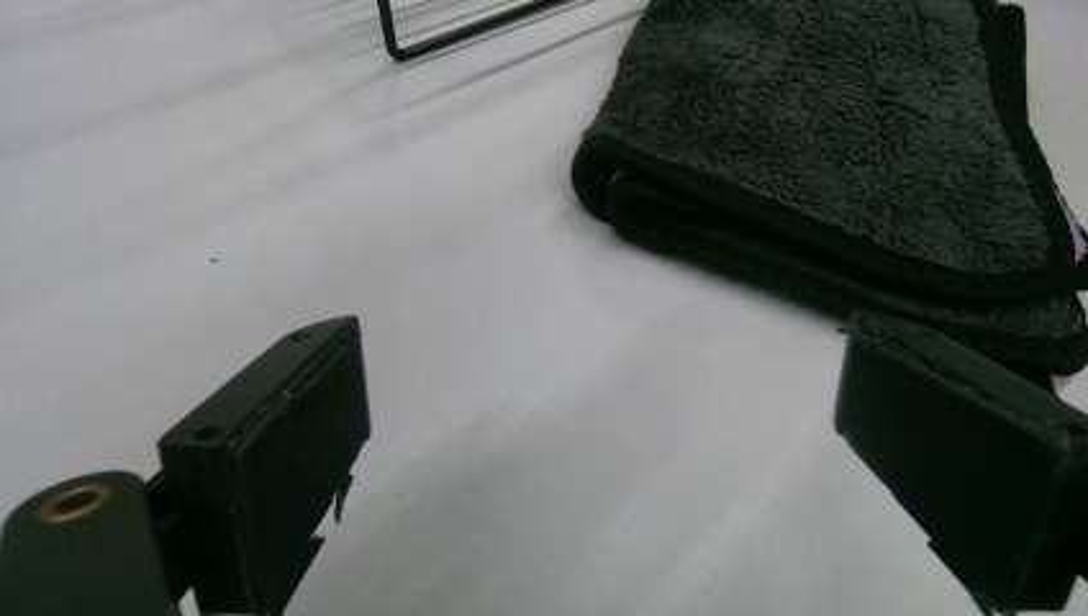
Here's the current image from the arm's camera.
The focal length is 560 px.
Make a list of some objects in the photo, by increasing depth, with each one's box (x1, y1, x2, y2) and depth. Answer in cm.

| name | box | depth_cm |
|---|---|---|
| dark gray towel | [572, 0, 1088, 375] | 17.7 |
| black wire rack | [377, 0, 570, 62] | 23.4 |

